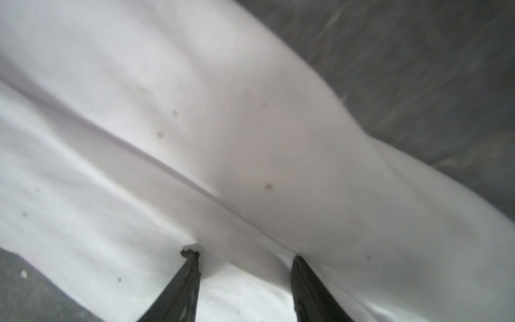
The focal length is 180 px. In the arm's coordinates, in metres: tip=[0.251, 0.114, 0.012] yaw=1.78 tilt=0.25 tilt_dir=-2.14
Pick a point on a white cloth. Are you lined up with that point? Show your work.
White cloth: pixel (133, 85)
Spot straight below the gripper: (253, 257)
Gap right in the picture ≈ -0.052 m
Gap up in the picture ≈ 0.082 m
Picture right, in the arm's axes = (cos(yaw), sin(yaw)) = (cos(1.78), sin(1.78)) = (-0.208, 0.978)
Picture up, in the arm's axes = (-sin(yaw), cos(yaw)) = (-0.978, -0.208)
Move = gap right × picture right + gap up × picture up = -0.052 × (-0.208, 0.978) + 0.082 × (-0.978, -0.208) = (-0.069, -0.068) m
Goal = tip + move = (0.251, 0.114) + (-0.069, -0.068) = (0.182, 0.046) m
Length of the move = √((-0.069)² + (-0.068)²) = 0.097 m
Lined up (within 0.02 m)? 0.097 ≥ 0.02, so no
